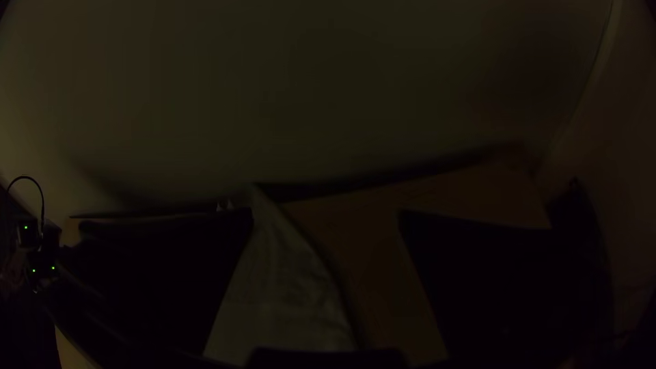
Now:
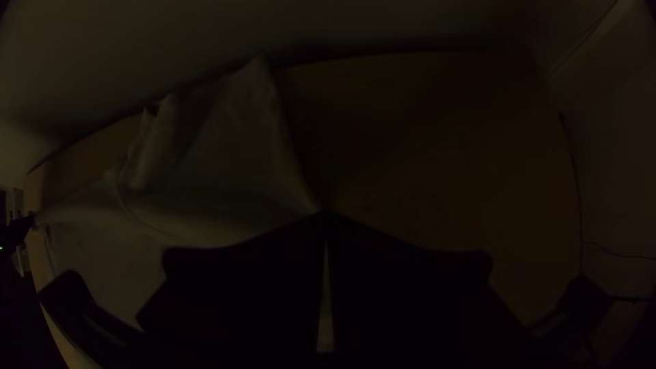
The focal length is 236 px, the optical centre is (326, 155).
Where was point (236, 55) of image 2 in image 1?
[287, 182]
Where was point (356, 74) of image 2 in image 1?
[372, 201]
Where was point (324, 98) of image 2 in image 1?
[350, 219]
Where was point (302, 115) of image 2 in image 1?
[335, 231]
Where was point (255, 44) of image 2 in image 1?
[301, 176]
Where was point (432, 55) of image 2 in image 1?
[429, 178]
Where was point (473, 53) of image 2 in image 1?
[462, 170]
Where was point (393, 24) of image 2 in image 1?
[400, 158]
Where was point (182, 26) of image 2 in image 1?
[250, 161]
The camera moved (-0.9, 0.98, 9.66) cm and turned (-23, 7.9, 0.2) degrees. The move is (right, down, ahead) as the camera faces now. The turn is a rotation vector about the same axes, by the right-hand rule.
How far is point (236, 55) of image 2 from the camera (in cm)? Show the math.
Match in image 1: (287, 182)
Lens distortion: too large to triangulate
Depth: about 20.6 cm
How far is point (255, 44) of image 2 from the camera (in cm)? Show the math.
Match in image 1: (301, 176)
Lens distortion: too large to triangulate
Depth: about 19.9 cm
